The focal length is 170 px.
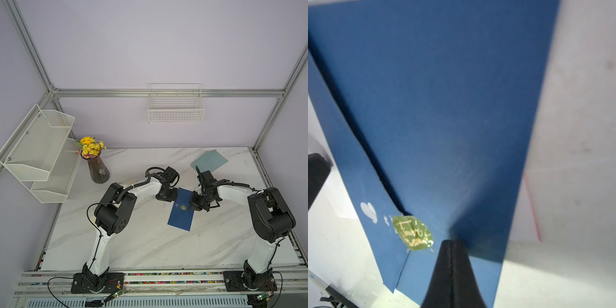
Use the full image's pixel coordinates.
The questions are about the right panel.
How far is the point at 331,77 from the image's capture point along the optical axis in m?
0.077

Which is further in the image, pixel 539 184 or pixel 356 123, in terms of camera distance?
pixel 356 123

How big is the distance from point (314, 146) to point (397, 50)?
4.28 inches

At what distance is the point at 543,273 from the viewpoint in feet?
0.271

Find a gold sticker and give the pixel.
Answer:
(413,233)

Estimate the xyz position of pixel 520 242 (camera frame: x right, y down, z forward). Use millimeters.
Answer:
(26, 36, 79)

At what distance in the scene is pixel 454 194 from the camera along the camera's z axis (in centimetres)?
8.1

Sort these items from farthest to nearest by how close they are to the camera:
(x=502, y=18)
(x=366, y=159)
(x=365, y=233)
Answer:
(x=365, y=233) → (x=366, y=159) → (x=502, y=18)

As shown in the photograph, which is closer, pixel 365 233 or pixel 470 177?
pixel 470 177

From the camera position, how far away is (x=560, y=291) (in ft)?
0.274

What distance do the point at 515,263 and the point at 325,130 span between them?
12.9cm

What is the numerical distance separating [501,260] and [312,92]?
0.130 metres

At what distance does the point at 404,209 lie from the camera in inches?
4.13

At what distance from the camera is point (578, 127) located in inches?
1.97

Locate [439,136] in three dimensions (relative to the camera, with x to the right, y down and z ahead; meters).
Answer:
(-0.009, -0.007, 0.068)

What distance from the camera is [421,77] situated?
59 millimetres

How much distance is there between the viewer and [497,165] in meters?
0.065

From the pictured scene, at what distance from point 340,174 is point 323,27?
89mm
